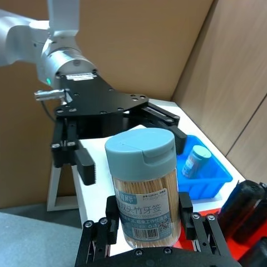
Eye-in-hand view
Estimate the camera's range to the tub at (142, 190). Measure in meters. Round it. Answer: Roughly 0.13 meters.
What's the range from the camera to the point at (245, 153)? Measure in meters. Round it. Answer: Maybe 0.66 meters.
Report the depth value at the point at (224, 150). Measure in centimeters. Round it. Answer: Looks like 73 centimeters.
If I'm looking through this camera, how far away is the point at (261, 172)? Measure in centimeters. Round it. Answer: Roughly 61 centimeters from the viewpoint.
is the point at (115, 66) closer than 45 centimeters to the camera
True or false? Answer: False
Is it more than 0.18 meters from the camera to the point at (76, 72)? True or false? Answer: True
